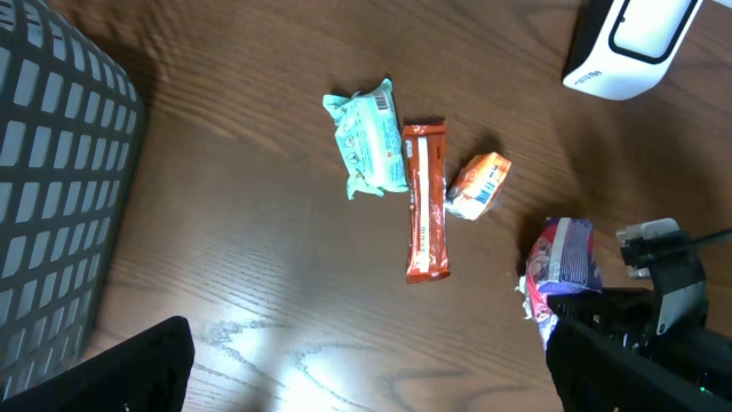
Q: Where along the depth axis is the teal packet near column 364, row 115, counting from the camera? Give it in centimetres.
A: Roughly 38.5 centimeters.
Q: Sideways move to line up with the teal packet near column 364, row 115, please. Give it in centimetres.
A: Probably 0.4 centimeters to the left.
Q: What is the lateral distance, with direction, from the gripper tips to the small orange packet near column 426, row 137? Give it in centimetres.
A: Maybe 6.4 centimeters to the right.
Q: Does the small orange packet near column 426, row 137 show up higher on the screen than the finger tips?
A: Yes.
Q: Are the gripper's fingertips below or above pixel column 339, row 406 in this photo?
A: In the photo, the gripper's fingertips are above pixel column 339, row 406.
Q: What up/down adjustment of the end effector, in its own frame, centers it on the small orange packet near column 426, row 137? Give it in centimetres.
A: You'd move 4.1 centimeters down.
